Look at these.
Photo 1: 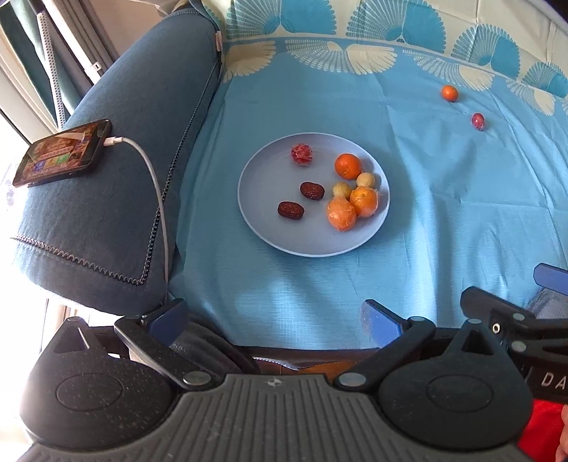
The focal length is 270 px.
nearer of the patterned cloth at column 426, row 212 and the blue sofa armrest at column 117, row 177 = The blue sofa armrest
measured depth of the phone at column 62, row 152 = 8.9 in
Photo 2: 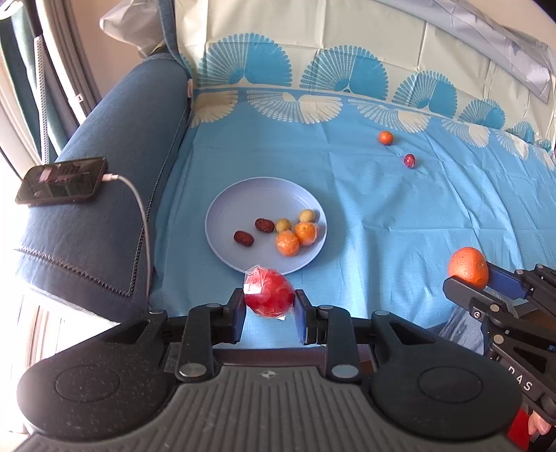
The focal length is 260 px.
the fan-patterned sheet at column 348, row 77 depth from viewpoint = 24.9 in
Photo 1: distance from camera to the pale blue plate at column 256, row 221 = 12.9 in
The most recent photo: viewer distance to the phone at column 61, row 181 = 10.7 in
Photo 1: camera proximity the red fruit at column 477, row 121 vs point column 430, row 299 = Point column 430, row 299
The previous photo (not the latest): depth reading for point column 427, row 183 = 13.3 in
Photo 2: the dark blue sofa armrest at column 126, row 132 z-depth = 14.7 in
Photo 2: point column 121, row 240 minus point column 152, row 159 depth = -4.2 in
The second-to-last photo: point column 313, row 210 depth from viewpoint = 13.3 in
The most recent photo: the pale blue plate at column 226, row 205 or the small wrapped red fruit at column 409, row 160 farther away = The small wrapped red fruit
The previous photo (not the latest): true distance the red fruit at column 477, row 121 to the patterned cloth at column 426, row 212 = 10.7 in
